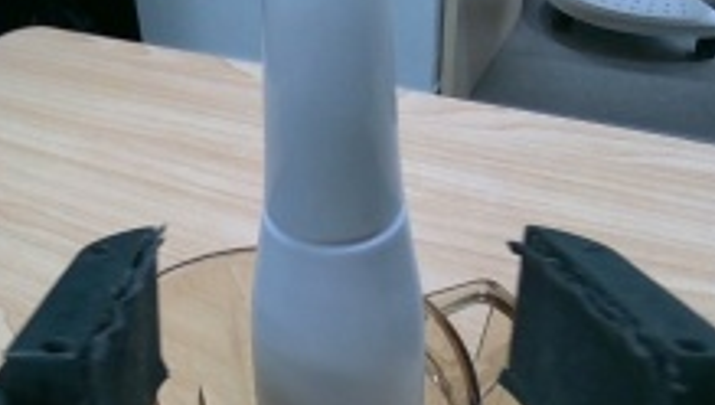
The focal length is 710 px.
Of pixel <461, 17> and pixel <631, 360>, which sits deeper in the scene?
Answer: pixel <461, 17>
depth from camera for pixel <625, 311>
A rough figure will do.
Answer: 0.08 m
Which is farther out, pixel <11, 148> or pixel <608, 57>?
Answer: pixel <608, 57>
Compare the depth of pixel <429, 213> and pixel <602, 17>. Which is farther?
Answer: pixel <602, 17>
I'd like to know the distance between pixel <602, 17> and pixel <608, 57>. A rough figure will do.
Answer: 0.09 m
